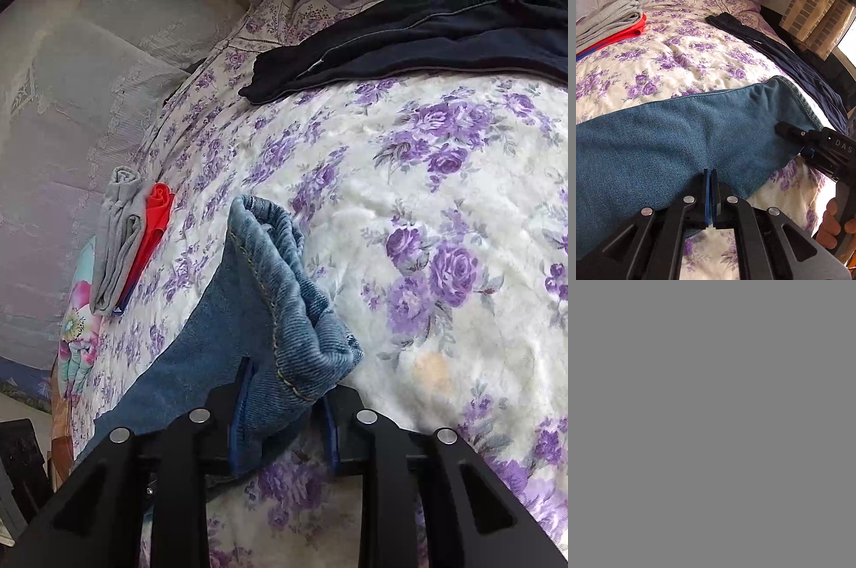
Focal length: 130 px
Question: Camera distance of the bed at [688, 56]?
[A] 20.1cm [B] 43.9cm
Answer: A

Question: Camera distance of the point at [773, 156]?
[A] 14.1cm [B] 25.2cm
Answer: A

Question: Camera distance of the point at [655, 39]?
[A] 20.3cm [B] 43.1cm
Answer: A

